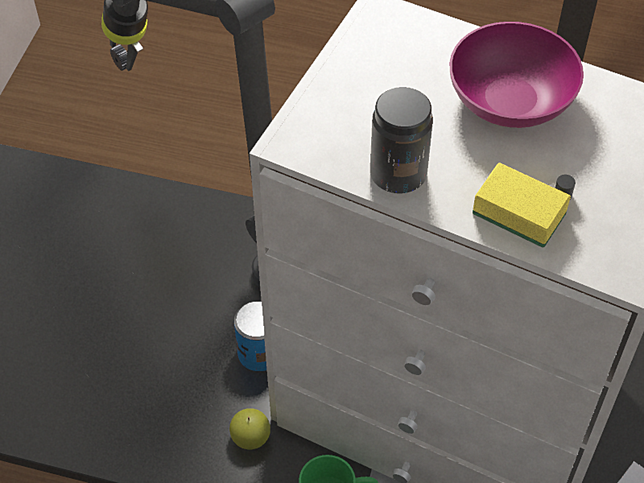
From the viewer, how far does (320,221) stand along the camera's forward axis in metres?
1.419

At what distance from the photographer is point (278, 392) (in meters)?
1.827

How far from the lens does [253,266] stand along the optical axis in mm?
2079

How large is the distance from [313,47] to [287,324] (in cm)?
191.6

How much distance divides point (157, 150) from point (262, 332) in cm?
141.8

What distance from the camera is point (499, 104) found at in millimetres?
1442

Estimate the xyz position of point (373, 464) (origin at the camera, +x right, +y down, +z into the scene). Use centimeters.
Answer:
(8.0, 34.6, 186.2)

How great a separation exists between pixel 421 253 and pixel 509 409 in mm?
293

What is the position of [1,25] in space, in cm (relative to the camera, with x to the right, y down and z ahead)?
(-87.5, -58.9, 326.3)

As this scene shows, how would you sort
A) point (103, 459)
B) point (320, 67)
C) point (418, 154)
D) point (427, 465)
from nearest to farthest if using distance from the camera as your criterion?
point (418, 154) < point (320, 67) < point (427, 465) < point (103, 459)

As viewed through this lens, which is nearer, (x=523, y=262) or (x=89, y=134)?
(x=523, y=262)

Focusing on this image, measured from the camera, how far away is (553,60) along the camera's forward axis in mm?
1455

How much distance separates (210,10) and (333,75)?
10.75 inches

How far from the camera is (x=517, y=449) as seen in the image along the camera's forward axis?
1.612 meters

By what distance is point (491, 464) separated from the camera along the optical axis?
1.680 m

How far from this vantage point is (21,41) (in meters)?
3.407

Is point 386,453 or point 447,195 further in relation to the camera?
point 386,453
